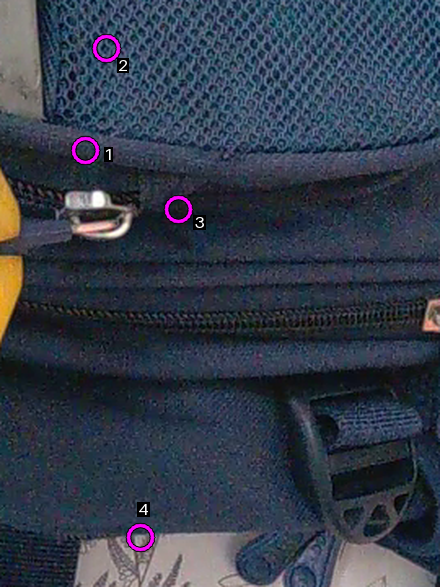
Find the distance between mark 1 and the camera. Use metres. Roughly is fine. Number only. 0.10
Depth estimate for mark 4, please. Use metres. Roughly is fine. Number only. 0.19
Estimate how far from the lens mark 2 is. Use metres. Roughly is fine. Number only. 0.10
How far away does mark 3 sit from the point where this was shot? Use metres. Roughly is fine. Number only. 0.12
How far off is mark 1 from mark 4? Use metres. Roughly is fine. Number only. 0.14
